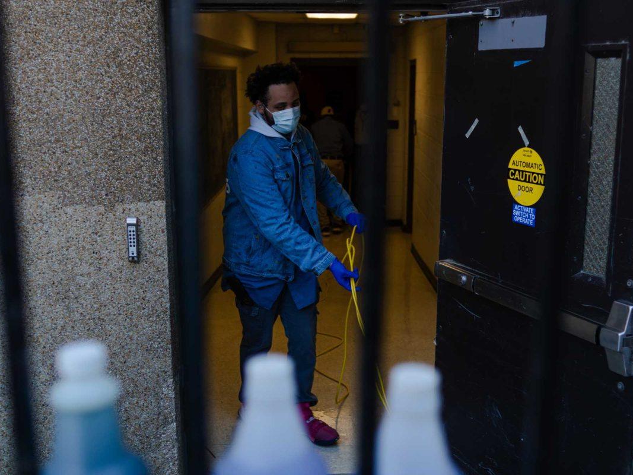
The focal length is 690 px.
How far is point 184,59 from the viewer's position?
87 centimetres

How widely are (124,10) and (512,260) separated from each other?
165cm

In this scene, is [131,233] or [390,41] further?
[131,233]

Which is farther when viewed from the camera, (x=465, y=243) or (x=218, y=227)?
(x=218, y=227)

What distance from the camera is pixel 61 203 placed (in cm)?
260

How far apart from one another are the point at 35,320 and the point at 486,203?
5.83 feet

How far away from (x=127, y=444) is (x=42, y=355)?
0.49 metres

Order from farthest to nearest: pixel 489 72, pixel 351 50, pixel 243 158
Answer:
pixel 351 50
pixel 243 158
pixel 489 72

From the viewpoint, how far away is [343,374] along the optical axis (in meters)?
4.46

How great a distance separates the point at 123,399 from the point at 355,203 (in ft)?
17.5

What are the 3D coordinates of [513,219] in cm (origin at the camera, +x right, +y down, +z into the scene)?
(70, -6, 244)

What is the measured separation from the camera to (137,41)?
2498 millimetres

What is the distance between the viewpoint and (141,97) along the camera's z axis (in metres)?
2.54

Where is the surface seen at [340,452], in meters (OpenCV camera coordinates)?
(0.12, 1.07, 3.43)

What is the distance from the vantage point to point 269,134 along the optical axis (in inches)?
123

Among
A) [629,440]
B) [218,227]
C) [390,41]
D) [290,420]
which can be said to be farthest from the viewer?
[218,227]

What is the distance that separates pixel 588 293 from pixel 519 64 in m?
0.80

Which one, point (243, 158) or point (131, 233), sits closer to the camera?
point (131, 233)

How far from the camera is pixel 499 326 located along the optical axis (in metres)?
2.60

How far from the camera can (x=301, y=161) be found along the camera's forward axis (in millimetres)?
3259

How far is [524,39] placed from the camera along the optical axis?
2.29m

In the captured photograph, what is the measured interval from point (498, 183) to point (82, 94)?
1542mm

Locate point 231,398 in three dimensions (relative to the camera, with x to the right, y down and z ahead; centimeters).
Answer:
(-50, 94, 406)
